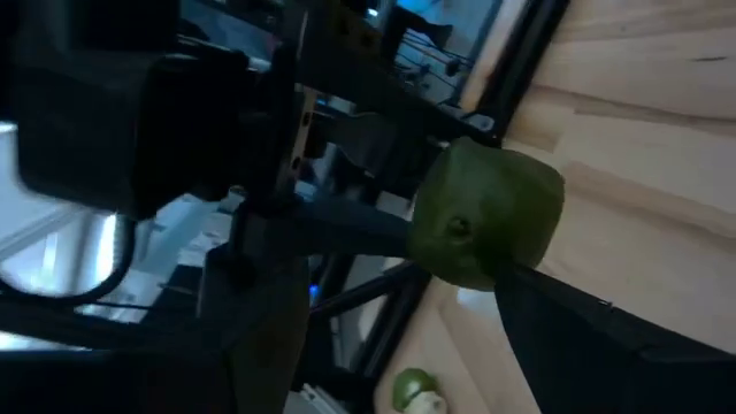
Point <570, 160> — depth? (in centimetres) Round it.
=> About 34 cm
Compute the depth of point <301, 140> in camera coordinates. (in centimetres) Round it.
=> About 17 cm
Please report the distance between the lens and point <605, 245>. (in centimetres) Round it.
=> About 28 cm
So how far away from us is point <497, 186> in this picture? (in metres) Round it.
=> About 0.12 m
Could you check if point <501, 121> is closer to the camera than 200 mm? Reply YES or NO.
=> NO
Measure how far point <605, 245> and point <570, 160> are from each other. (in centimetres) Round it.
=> About 10 cm
